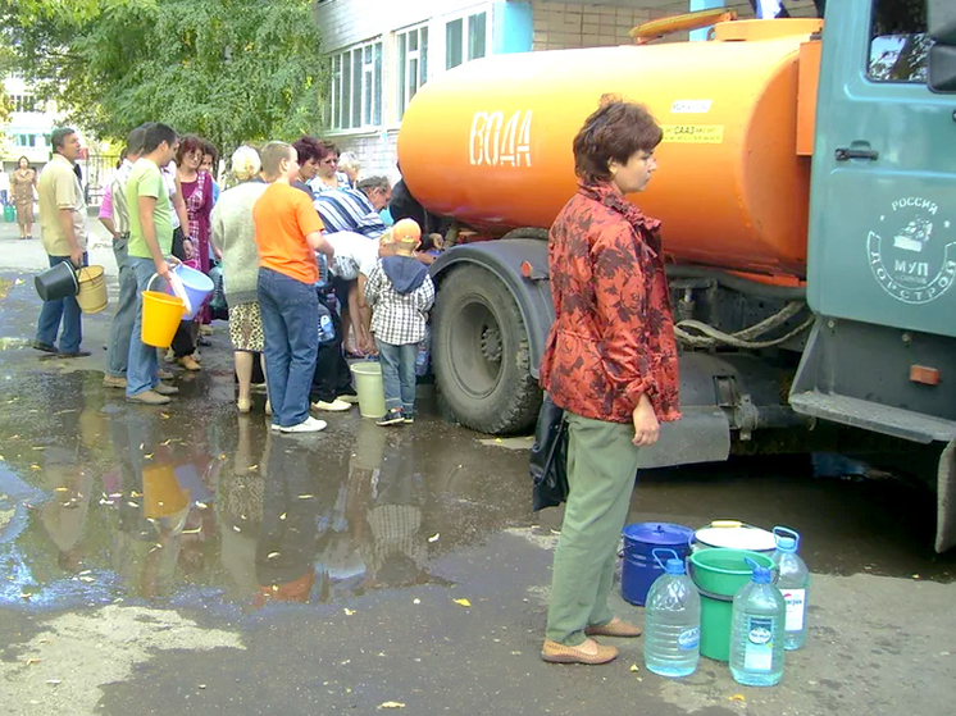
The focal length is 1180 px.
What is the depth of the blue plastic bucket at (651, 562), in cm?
455.1
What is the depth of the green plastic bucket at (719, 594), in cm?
412.5
